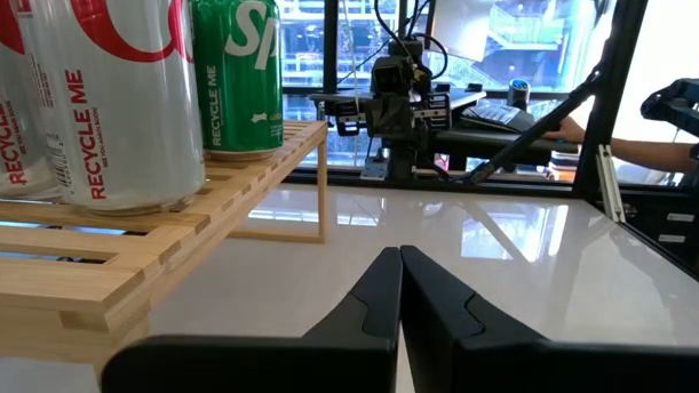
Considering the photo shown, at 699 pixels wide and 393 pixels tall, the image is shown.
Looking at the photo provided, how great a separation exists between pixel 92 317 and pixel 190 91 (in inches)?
4.29

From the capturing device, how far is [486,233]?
565 millimetres

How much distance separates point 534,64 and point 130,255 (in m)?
3.820

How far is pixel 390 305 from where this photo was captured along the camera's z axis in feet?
0.222

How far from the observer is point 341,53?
119.0cm

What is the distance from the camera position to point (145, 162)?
0.165 metres

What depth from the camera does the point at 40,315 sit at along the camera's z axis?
116 millimetres

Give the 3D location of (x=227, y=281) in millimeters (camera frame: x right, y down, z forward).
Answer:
(-140, 98, 423)

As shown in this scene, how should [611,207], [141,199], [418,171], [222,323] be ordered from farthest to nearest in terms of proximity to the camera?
[418,171] > [611,207] > [222,323] > [141,199]

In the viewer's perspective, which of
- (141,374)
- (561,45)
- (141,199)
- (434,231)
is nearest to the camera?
(141,374)

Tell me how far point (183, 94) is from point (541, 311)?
38.9 cm

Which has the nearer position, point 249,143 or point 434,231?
point 249,143

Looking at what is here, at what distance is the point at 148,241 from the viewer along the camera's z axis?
0.493ft

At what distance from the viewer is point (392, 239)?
538 millimetres

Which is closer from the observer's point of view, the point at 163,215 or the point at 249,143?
the point at 163,215

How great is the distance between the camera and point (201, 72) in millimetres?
248

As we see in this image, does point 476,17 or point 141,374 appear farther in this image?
point 476,17

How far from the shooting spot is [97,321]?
0.378ft

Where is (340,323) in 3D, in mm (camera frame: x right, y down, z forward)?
(-2, 21, 61)

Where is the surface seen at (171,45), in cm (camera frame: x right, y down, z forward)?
(-7.8, -6.6, 16.2)

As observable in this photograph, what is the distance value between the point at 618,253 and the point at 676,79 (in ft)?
1.990

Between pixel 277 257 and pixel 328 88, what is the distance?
83.9 cm

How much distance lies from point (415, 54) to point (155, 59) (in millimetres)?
519
